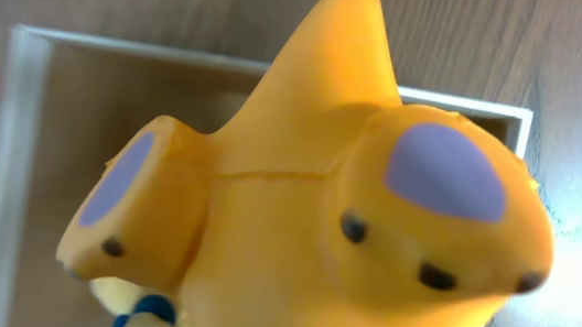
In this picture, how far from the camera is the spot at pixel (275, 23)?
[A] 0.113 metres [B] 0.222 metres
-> B
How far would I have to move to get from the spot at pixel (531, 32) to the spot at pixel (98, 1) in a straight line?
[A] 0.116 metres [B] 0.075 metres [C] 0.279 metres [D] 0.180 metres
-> C
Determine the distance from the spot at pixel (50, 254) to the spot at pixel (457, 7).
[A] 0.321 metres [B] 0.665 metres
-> A
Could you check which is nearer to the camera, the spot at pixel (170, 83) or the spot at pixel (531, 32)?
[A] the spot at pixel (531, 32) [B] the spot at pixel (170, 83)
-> A
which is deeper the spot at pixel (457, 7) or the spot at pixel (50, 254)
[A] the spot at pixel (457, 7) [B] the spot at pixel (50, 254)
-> B
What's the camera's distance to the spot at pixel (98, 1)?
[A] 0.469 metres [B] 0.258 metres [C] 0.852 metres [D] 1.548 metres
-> B
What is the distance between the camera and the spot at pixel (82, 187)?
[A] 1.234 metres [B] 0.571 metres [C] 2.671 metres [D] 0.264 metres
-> D
